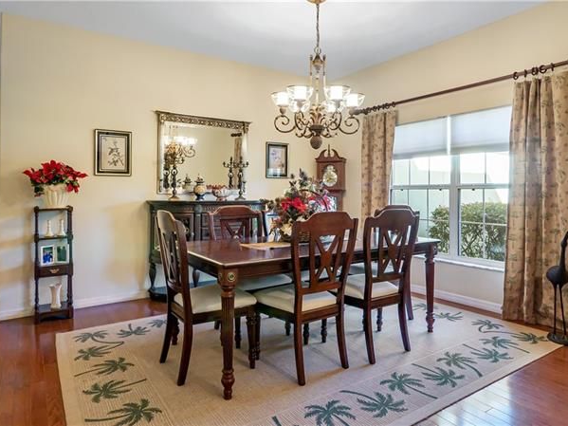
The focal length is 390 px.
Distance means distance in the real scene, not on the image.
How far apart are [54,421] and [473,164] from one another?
397cm

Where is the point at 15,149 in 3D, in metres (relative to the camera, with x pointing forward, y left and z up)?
(3.45, 2.40, 0.57)

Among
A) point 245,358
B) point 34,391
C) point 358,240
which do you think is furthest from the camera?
point 358,240

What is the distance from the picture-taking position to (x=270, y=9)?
10.9ft

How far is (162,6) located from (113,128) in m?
1.30

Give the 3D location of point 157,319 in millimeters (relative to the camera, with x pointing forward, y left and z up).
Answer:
(3415, 1117, -940)

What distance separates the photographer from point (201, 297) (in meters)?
2.36

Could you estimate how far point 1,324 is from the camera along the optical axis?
3282mm

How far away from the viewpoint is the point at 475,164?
392 cm

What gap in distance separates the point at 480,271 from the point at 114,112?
3.98 m

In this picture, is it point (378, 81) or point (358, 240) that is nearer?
point (358, 240)

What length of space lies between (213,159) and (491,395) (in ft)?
11.5

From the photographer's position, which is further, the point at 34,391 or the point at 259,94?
the point at 259,94

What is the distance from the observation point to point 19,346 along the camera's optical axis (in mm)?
2806

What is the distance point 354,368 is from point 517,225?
1992mm

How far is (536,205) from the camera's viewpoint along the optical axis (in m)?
3.26

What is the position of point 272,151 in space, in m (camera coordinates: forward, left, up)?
(5.02, 0.15, 0.80)

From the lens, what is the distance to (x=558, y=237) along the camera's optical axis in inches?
122

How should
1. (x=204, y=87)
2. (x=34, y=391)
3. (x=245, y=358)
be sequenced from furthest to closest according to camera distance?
(x=204, y=87) → (x=245, y=358) → (x=34, y=391)

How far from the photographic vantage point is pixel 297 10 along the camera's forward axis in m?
3.36

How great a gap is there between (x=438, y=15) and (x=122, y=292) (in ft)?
13.3

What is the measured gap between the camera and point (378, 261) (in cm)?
263

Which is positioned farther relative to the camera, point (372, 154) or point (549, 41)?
point (372, 154)
